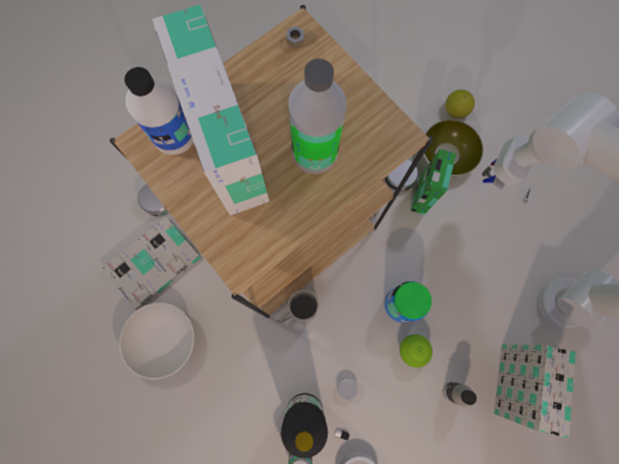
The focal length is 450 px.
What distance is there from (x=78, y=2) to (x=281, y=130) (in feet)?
3.497

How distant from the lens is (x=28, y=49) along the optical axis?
4.184ft

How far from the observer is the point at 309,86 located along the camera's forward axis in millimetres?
451

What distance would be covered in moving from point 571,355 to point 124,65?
1322 mm

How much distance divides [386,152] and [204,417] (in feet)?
2.532

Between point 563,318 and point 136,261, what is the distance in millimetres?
1049

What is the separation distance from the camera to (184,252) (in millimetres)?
1114

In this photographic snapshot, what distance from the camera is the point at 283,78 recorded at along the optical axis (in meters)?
0.666

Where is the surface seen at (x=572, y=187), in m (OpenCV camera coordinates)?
(0.700, -0.120, 1.188)

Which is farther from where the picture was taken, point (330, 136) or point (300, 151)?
point (300, 151)

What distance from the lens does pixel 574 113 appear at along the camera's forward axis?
740 millimetres

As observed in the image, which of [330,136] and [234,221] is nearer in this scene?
[330,136]

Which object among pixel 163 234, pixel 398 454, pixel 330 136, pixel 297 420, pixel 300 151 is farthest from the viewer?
pixel 163 234

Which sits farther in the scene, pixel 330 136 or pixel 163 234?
pixel 163 234

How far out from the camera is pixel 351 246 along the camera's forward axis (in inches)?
44.61

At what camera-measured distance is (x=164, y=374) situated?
1029mm

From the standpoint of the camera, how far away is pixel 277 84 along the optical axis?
0.663 m

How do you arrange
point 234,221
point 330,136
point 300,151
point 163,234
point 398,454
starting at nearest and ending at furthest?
point 330,136 < point 300,151 < point 234,221 < point 398,454 < point 163,234

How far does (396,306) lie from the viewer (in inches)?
39.06

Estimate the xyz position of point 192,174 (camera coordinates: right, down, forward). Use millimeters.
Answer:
(-164, -81, 629)

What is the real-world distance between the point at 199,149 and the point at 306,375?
753mm

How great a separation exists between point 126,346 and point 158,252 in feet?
0.765

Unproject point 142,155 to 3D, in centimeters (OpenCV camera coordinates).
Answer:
(-23.8, -10.9, 63.5)
